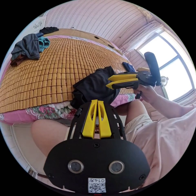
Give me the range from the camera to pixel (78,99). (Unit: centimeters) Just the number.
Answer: 27.4
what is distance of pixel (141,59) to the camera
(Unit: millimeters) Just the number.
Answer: 1505
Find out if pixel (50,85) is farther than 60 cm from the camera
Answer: Nope
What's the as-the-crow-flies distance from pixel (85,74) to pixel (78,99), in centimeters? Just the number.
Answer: 23.0
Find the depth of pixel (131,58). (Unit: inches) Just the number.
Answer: 67.6
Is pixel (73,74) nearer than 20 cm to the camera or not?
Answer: Nope
